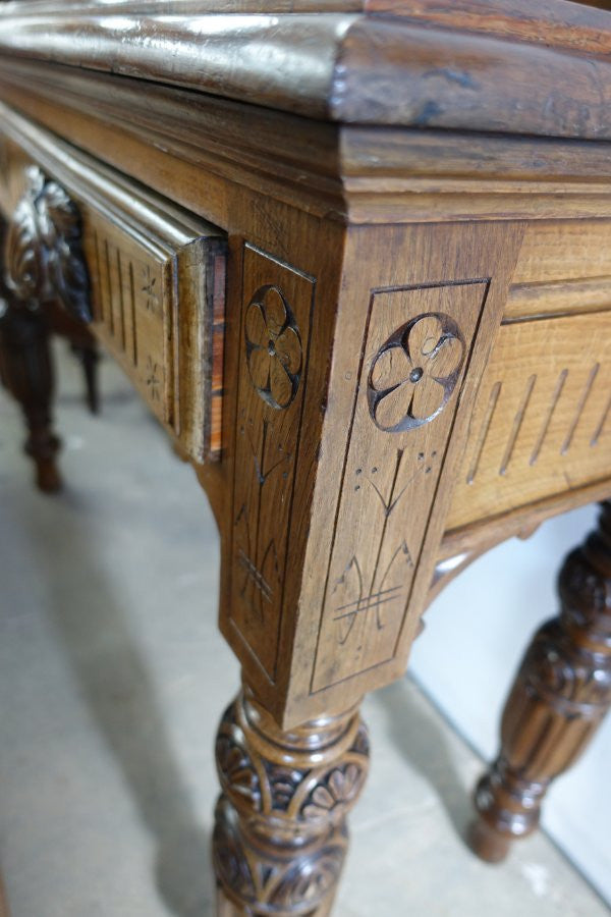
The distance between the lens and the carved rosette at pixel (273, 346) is 14 inches.
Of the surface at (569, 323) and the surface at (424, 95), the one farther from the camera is the surface at (569, 323).
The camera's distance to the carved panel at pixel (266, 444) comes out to 15 inches.
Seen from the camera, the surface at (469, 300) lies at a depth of 13 inches.
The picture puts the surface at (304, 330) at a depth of 13 inches.
